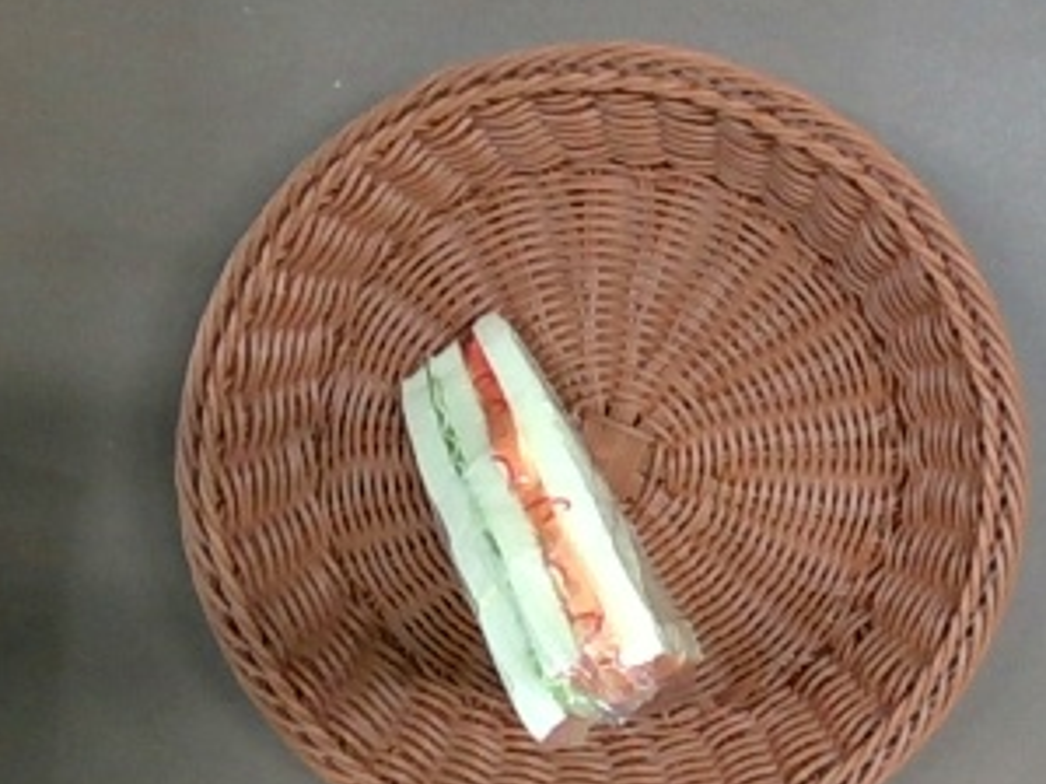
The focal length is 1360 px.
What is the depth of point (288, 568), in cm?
49.5
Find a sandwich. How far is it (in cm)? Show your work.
Pixel: (582, 631)
Endpoints: (459, 573), (608, 487)
Span in the image = sqrt((608 - 459)^2 + (573 - 487)^2) = 172 px
Physical span ≈ 5.4 cm
Depth = focal length * physical span / span in the image = 1360 * 5.4 / 172 = 42.7 cm
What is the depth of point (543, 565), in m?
0.423
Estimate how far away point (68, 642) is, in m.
0.527
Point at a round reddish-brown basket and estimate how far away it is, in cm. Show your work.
Pixel: (746, 299)
Endpoints: (180, 463), (1023, 463)
Span in the image = 1023 - 180 = 843 px
Physical span ≈ 29.0 cm
Depth = focal length * physical span / span in the image = 1360 * 29.0 / 843 = 46.8 cm
